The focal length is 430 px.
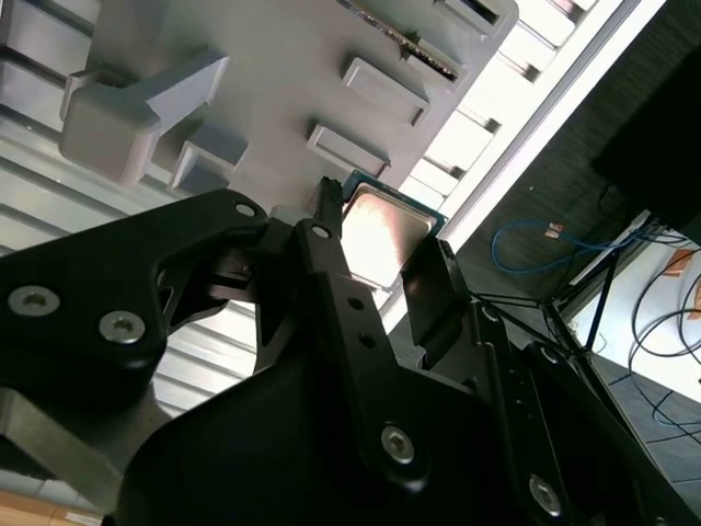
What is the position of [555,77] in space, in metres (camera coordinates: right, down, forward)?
(0.136, -0.121, 0.283)

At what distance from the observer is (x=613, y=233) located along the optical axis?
1.26 meters

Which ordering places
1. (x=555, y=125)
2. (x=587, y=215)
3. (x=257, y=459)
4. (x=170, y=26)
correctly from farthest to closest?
1. (x=587, y=215)
2. (x=555, y=125)
3. (x=170, y=26)
4. (x=257, y=459)

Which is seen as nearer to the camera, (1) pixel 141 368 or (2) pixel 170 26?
(1) pixel 141 368

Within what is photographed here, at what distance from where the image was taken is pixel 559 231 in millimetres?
1328

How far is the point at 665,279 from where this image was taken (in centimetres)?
123.9

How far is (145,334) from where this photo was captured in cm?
6.6

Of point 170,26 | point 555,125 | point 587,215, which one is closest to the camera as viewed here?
point 170,26

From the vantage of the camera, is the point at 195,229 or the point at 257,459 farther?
the point at 195,229

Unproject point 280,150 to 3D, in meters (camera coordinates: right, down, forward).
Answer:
(-0.048, -0.077, 0.302)

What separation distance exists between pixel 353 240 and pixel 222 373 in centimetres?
33.2

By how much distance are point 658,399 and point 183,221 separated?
2111 mm

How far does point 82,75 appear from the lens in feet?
0.81

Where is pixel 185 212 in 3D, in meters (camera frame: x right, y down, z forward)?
(-0.037, -0.011, 0.097)

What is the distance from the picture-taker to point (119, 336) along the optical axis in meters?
0.06

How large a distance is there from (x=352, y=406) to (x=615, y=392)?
77.84 inches

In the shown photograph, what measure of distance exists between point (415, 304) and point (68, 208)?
0.31 meters

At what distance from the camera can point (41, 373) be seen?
0.06 metres

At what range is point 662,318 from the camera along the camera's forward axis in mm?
1323

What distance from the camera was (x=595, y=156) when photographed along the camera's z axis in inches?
46.79

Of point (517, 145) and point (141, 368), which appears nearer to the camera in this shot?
point (141, 368)

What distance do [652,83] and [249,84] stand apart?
120.2cm

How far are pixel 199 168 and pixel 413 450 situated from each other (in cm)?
28.4
